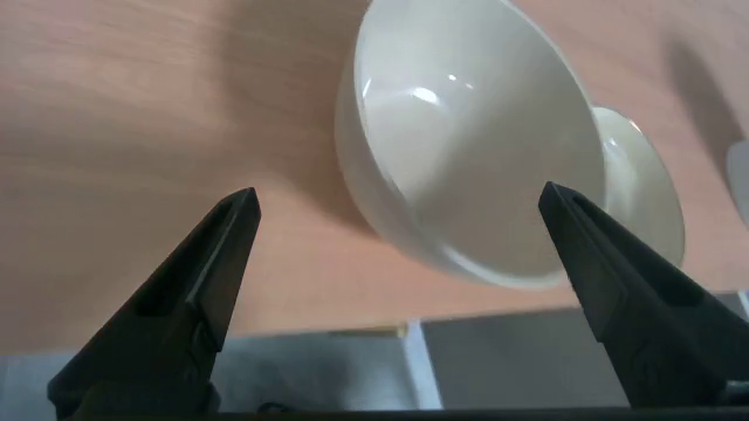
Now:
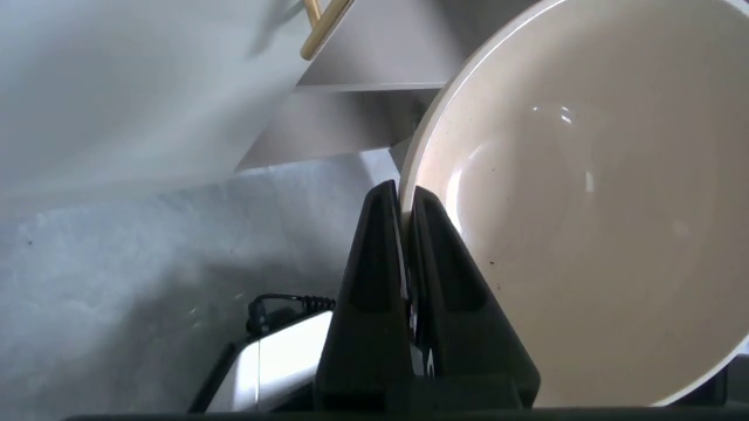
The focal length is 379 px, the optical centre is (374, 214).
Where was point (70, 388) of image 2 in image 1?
out of view
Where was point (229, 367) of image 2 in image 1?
out of view
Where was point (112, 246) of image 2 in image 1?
hidden
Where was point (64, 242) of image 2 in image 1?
hidden
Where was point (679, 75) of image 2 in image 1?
out of view
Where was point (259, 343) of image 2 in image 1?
out of view
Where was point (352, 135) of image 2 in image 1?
hidden
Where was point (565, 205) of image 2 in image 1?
out of view
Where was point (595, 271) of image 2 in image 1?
out of view
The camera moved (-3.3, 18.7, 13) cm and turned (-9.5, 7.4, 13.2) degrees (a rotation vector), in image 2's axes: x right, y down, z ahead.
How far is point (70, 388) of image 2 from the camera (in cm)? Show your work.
Same point in image 1: out of view, so can't triangulate
Depth ≈ 58.4 cm
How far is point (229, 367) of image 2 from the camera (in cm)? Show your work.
Same point in image 1: out of view, so can't triangulate
Depth ≈ 52.1 cm
